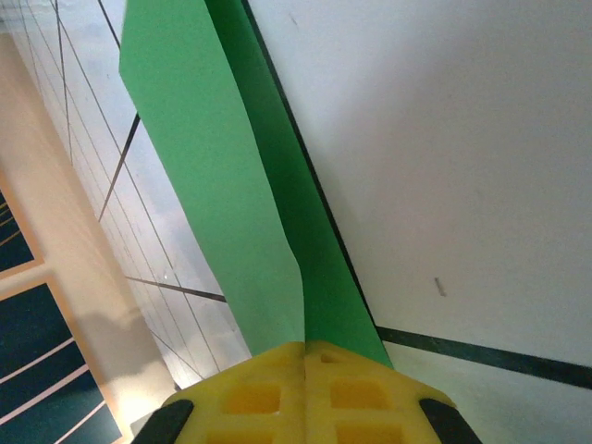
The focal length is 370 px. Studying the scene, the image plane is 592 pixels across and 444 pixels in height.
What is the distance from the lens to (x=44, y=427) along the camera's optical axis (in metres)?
0.598

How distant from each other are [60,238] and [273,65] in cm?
68.2

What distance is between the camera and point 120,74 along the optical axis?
0.554 feet

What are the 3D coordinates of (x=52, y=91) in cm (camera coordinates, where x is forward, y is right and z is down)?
(42.4, -28.6, -15.8)

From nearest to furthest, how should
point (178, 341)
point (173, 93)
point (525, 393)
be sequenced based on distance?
point (525, 393), point (173, 93), point (178, 341)

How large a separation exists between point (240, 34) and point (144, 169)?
149 millimetres

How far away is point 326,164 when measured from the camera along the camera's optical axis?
0.080m

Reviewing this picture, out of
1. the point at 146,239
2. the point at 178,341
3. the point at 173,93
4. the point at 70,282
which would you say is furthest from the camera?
the point at 70,282

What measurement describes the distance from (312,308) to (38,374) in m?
0.700

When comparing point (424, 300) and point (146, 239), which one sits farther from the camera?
point (146, 239)

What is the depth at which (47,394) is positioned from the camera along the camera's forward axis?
1.980ft

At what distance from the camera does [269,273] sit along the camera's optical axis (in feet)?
0.404

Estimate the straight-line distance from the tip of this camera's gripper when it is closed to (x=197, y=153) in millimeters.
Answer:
82

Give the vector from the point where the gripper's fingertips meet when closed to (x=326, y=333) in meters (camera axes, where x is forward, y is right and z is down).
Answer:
(0.002, 0.006, -0.006)

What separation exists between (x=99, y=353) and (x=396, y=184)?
28.44 inches

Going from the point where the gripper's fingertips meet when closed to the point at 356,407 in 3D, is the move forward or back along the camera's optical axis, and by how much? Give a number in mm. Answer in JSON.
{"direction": "back", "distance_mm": 21}

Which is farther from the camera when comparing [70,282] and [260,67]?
[70,282]

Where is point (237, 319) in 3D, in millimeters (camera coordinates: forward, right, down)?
(174, -28, 45)

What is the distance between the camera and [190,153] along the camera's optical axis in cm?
13.9

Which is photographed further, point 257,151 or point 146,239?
point 146,239

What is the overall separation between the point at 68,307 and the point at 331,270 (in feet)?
2.240

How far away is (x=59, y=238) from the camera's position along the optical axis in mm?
627

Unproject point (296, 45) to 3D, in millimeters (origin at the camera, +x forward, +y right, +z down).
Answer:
(73, 0, -36)

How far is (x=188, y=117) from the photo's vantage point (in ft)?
0.411

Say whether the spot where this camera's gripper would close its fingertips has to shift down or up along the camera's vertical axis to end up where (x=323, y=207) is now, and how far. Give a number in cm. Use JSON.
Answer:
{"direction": "up", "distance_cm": 3.9}

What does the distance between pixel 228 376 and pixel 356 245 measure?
0.039 metres

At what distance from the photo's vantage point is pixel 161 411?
6.1 centimetres
